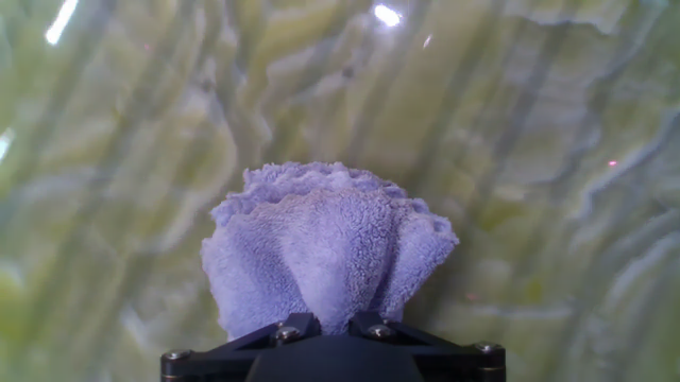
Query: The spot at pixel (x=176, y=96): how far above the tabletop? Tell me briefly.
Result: Its height is 0.0 inches.
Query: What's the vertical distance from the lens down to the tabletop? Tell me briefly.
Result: It's 11.0 inches up.
